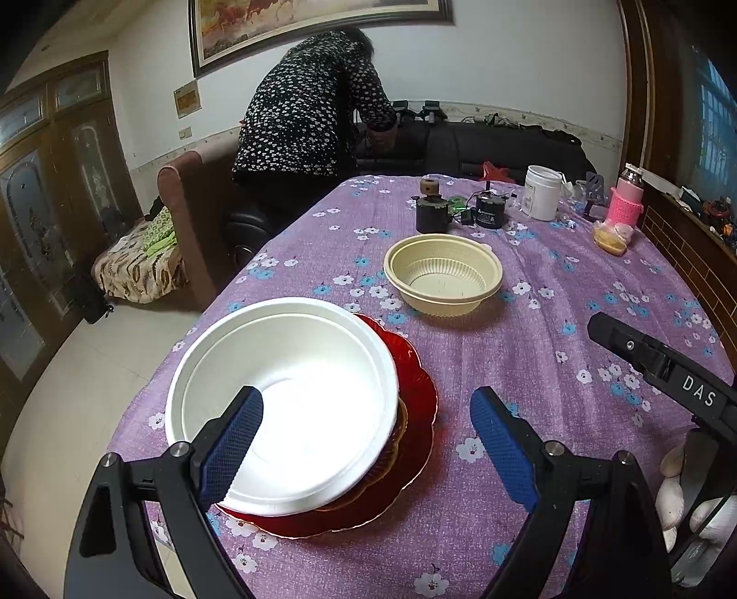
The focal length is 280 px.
**Question:** Report the depth value at the person located at <313, 115>.
**Answer:** 25.7 inches or so.

**Question:** Seen from the camera, which is farther off, the cream ribbed bowl located at <445, 281> or the flowered tablecloth located at <530, 350>?
**Answer:** The cream ribbed bowl.

**Question:** Find how much deeper the brown armchair located at <194, 217> is than the spot at <215, 373> in this image.
**Answer:** 36.2 inches more distance.

**Question:** Using depth, how far is the red scalloped plate located at <415, 396> from the brown armchair located at <194, 217>?
**Answer:** They're about 52.6 inches apart.

**Question:** Checking: how far is the red scalloped plate located at <415, 396> from my camera right now?
**Answer:** Approximately 8.3 inches.

**Question:** Need the closer of the white tub located at <544, 191> and the white bowl located at <286, 406> to the camera.
**Answer:** The white bowl is nearer.

**Question:** Tell me the distance between the camera and the spot at <546, 450>.
**Answer:** Somewhere near 2.6 inches.

**Question:** How distant is the white tub located at <544, 191> from the spot at <215, 373>?
**Answer:** 24.8 inches

